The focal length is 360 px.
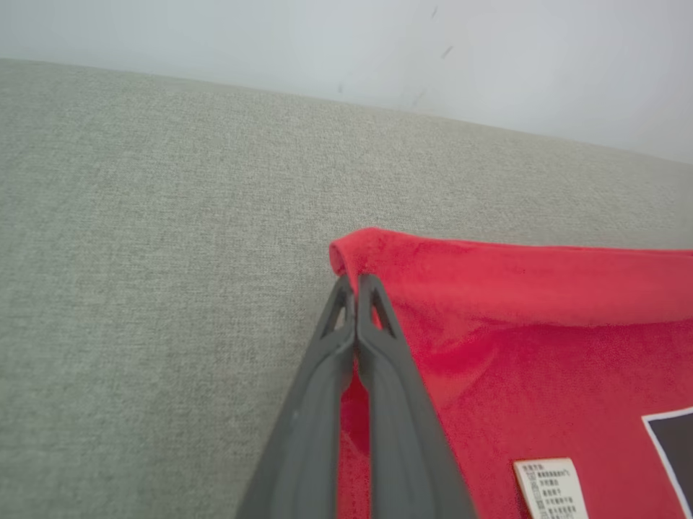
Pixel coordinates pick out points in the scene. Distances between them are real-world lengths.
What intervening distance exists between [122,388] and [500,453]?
132mm

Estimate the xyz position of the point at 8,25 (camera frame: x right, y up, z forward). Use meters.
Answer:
(-0.338, 0.234, 0.324)

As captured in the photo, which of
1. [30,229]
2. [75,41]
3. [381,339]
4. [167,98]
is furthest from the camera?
[75,41]

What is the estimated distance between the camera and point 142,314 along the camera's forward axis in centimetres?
12.9

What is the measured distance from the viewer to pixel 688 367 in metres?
0.167

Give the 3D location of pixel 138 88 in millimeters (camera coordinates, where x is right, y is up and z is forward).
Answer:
(-137, 113, 226)

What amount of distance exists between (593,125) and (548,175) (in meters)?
0.367

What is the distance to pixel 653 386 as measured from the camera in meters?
0.158

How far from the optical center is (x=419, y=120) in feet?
0.905

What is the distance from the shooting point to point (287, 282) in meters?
0.149

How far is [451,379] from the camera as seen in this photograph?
0.453 feet

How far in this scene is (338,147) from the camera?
0.218m

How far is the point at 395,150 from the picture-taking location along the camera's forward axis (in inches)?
9.05

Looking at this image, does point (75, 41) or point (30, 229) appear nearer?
point (30, 229)

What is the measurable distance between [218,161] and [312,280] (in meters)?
0.089

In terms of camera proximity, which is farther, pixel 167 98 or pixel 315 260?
pixel 167 98

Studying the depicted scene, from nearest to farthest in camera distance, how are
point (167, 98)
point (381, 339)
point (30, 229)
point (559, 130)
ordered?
1. point (381, 339)
2. point (30, 229)
3. point (167, 98)
4. point (559, 130)

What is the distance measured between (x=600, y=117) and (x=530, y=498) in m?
0.575

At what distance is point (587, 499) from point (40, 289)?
212 mm

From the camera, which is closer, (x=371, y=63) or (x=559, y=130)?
(x=371, y=63)

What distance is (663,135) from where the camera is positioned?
1.776 feet

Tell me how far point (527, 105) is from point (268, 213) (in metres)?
0.457

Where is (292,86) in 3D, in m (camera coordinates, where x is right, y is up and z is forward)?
(-0.065, 0.207, 0.413)
